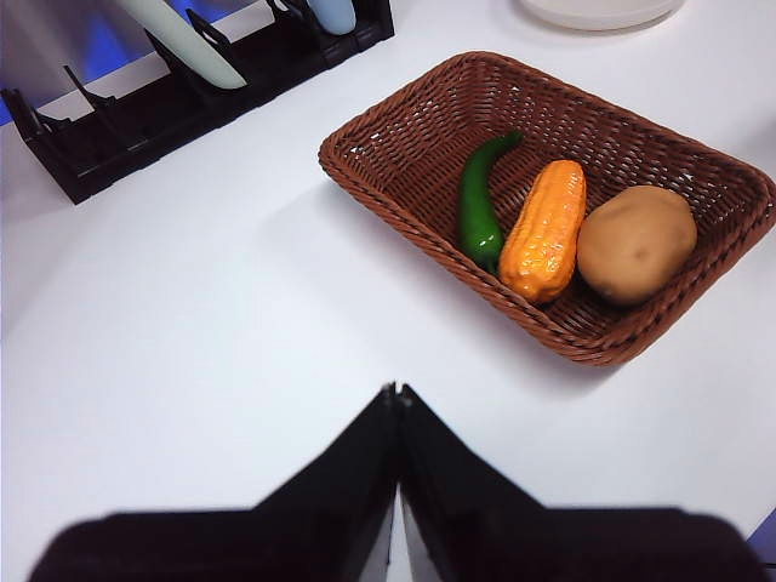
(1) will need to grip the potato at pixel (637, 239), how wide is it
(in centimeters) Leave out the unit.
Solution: 8.1
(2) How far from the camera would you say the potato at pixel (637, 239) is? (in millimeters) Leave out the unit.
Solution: 337
